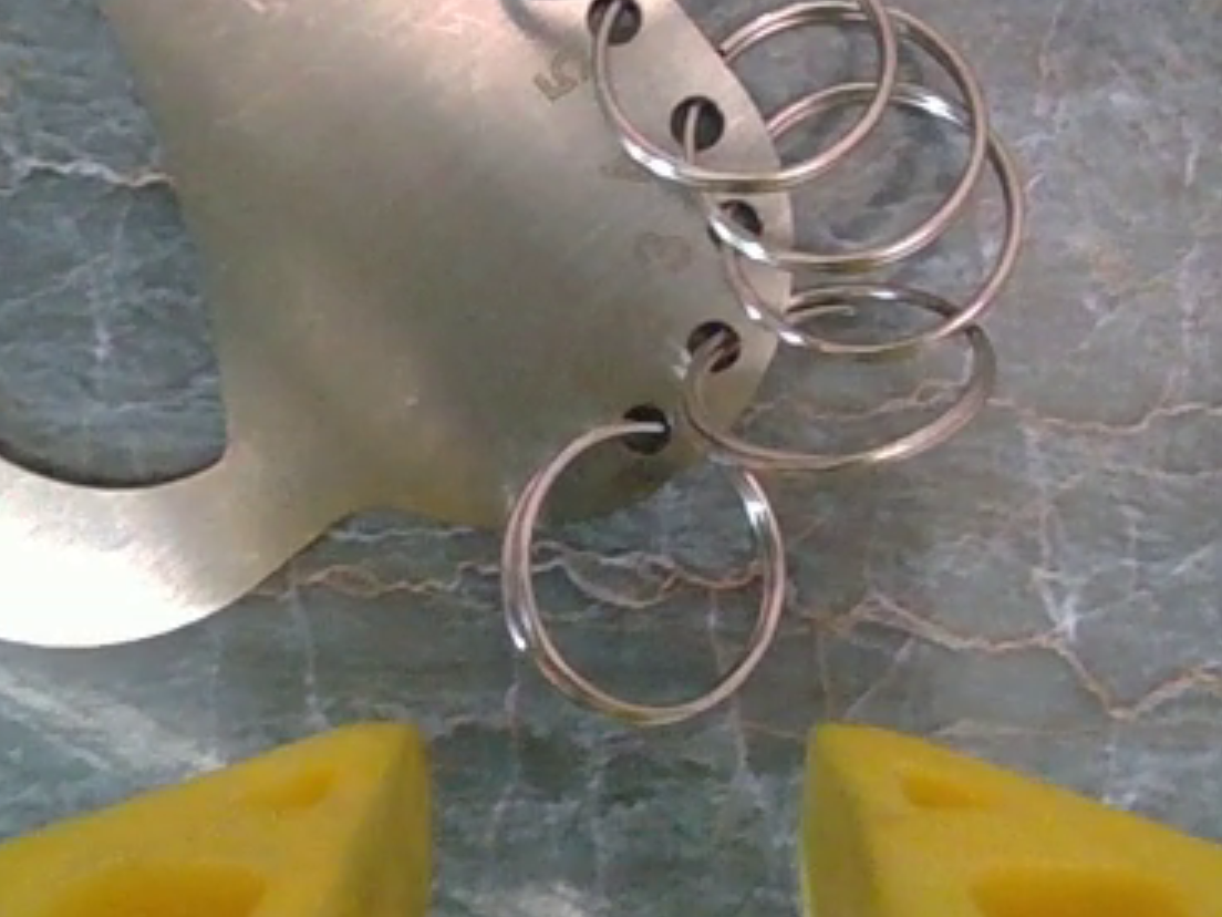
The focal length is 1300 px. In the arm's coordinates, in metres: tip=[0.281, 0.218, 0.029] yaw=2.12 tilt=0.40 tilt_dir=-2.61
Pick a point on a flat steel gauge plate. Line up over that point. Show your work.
Flat steel gauge plate: pixel (307, 174)
Spot straight below the gripper: (620, 713)
Error right in the image ≈ -0.026 m
Error up in the image ≈ 0.044 m
Image right, in the arm's axes = (cos(yaw), sin(yaw)) = (cos(2.12), sin(2.12)) = (-0.522, 0.853)
Image up, in the arm's axes = (-sin(yaw), cos(yaw)) = (-0.853, -0.522)
Move = error right × image right + error up × image up = -0.026 × (-0.522, 0.853) + 0.044 × (-0.853, -0.522) = (-0.024, -0.045) m
Target = tip + move = (0.281, 0.218) + (-0.024, -0.045) = (0.257, 0.173) m
Distance to move = √((-0.024)² + (-0.045)²) = 0.051 m
Lined up already (within 0.02 m)? 0.051 ≥ 0.02, so no
